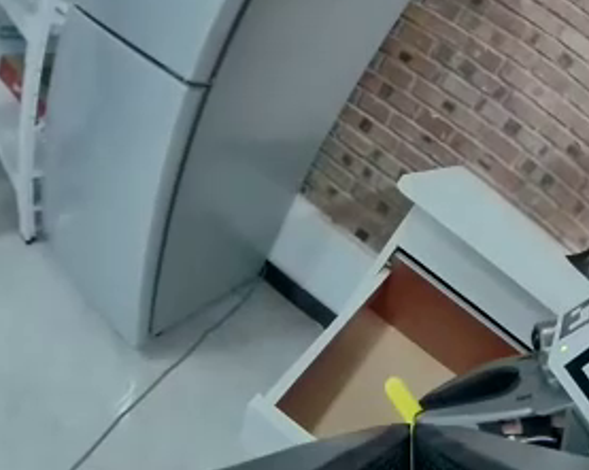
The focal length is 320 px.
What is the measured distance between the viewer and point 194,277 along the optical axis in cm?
88.7

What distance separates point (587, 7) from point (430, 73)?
0.486m

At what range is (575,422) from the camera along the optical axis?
12.2 cm

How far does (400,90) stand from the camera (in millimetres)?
876

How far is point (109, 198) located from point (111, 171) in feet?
0.198

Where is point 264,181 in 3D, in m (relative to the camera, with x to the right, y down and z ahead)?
(-0.080, -0.139, 0.875)

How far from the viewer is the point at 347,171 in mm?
1032

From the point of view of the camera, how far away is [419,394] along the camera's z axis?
1.424ft

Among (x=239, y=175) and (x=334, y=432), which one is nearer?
(x=334, y=432)

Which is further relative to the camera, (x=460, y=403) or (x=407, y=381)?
(x=407, y=381)

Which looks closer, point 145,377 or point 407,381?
point 407,381

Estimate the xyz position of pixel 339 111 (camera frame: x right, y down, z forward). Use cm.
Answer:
(11.7, -36.3, 92.4)

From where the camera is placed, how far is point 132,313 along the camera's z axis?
75.4 centimetres

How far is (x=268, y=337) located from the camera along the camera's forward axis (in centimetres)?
106.5

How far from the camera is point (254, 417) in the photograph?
264 millimetres

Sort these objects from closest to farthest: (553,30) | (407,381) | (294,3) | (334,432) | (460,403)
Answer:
(460,403) → (334,432) → (407,381) → (294,3) → (553,30)

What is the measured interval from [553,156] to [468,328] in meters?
0.623

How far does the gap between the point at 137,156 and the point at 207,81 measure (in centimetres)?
18.2

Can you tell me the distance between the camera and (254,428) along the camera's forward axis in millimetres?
283

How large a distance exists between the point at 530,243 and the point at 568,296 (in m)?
0.160

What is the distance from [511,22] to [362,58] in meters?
0.424

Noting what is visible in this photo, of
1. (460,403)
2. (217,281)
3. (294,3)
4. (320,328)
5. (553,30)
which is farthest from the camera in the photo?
(320,328)

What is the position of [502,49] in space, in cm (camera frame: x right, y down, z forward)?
(52.0, -52.7, 68.8)
